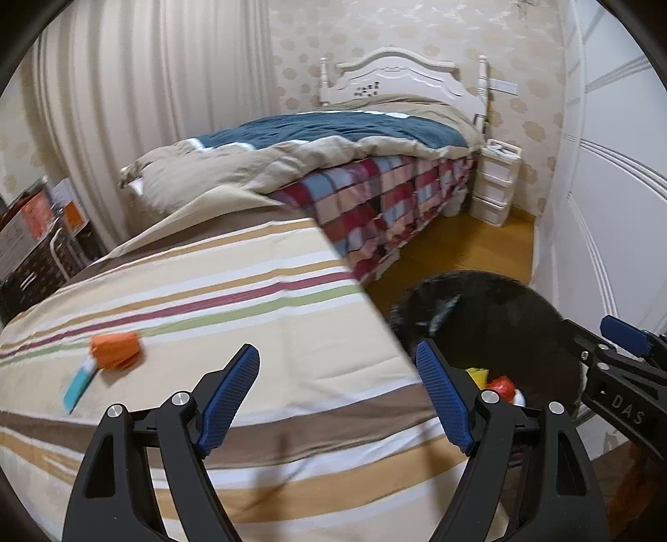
The Euclidean distance from the point at [191, 222] to the striped bed located at [249, 292] measures 172 mm.
The striped bed located at [249, 292] is at a depth of 225 mm.
The point at [455, 358] has a depth from the camera of 338 mm.
